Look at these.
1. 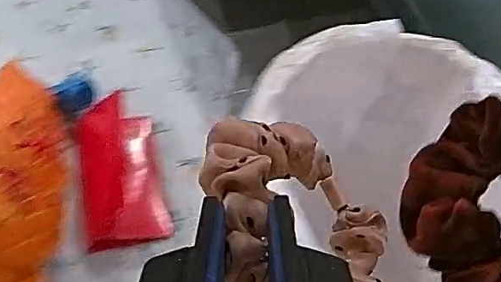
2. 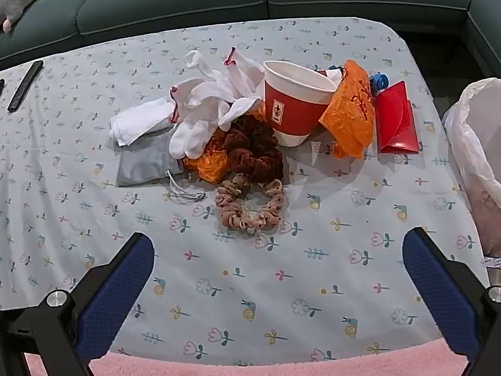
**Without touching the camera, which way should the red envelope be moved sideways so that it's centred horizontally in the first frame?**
right

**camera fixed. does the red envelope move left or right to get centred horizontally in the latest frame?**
left

